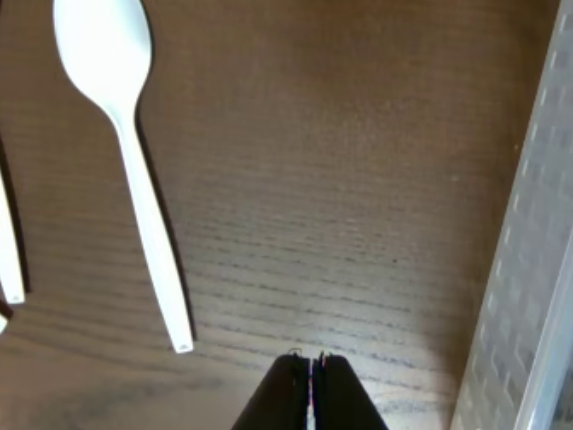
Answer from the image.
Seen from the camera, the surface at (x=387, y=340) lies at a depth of 23.9 cm.
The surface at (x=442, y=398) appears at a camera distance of 24.2 cm.
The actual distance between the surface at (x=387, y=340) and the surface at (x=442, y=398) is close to 3.6 cm.
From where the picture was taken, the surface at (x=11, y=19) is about 22.0 cm away.
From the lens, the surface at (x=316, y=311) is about 23.8 cm away.
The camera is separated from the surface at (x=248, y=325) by 24.1 cm.
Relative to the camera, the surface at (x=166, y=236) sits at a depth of 23.5 cm.
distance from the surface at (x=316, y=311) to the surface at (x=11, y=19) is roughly 17.2 cm
